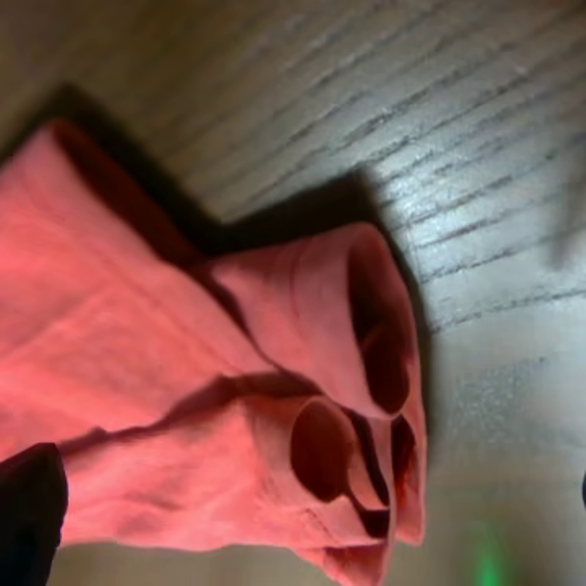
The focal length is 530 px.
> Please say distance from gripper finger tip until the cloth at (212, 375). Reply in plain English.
Right now, the cloth at (212, 375) is 51 mm from the gripper tips.
